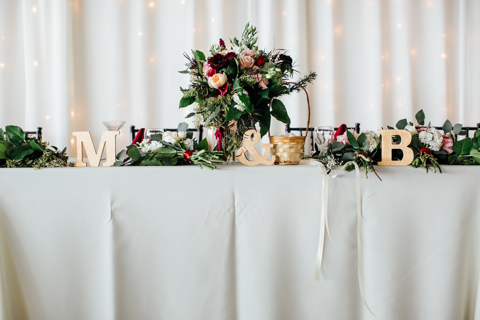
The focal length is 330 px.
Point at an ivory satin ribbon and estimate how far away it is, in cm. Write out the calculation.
Location: (326, 220)
Edges: (317, 160), (373, 315)
Size in the image = √((373 - 317)² + (315 - 160)²) = 165 px
Physical size ≈ 63.2 cm
Depth = focal length × physical size / size in the image = 330 × 63.2 / 165 = 126.4 cm
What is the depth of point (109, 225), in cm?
129.1
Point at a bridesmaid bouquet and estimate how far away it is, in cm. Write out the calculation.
Location: (239, 88)
Edges: (187, 116), (292, 59)
Size in the image = √((292 - 187)² + (116 - 59)²) = 119 px
Physical size ≈ 51.7 cm
Depth = focal length × physical size / size in the image = 330 × 51.7 / 119 = 143.4 cm
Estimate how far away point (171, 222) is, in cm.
129.4
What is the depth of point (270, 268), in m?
1.31
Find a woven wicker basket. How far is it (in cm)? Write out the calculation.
Location: (289, 143)
Edges: (283, 164), (303, 87)
Size in the image = √((303 - 283)² + (164 - 87)²) = 80 px
Physical size ≈ 33.8 cm
Depth = focal length × physical size / size in the image = 330 × 33.8 / 80 = 139.4 cm
